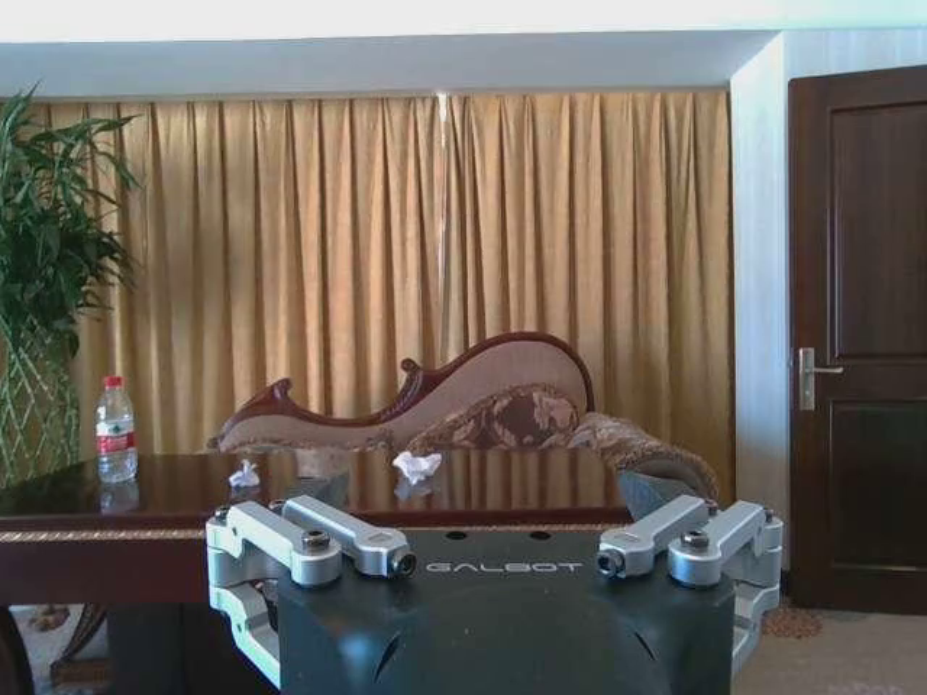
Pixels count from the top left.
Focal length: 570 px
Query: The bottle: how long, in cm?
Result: 21.0
